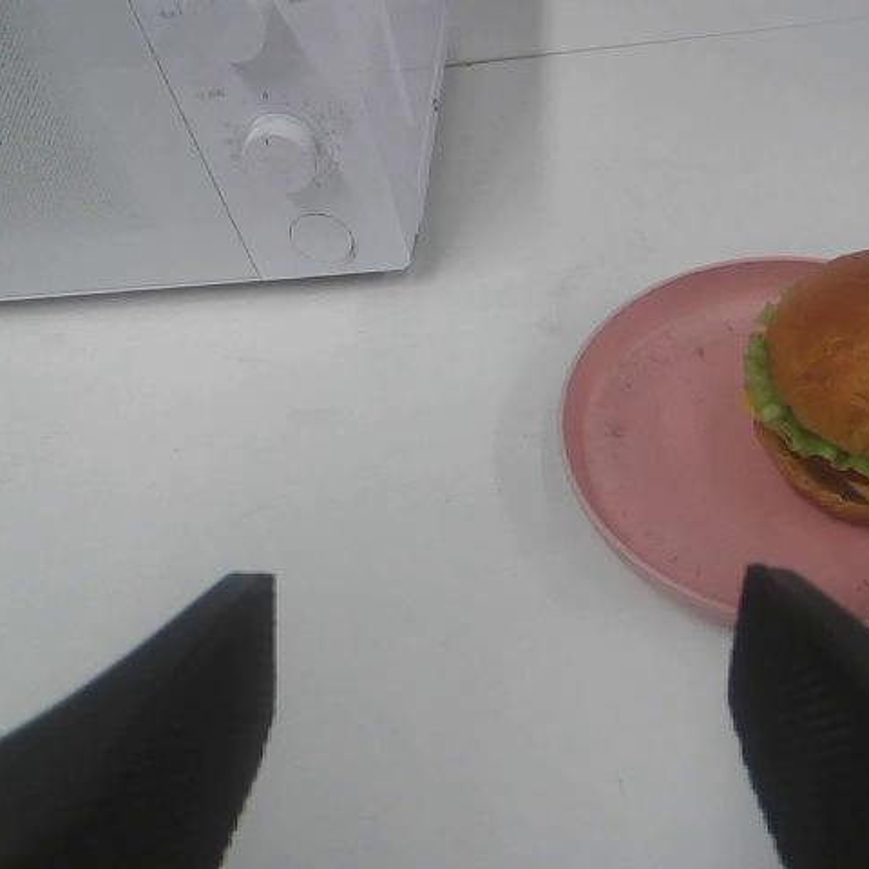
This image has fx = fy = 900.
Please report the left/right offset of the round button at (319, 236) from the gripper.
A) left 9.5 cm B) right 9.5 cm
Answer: A)
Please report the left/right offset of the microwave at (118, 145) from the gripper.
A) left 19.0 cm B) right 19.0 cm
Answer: A)
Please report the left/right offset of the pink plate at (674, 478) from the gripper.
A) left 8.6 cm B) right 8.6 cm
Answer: B)
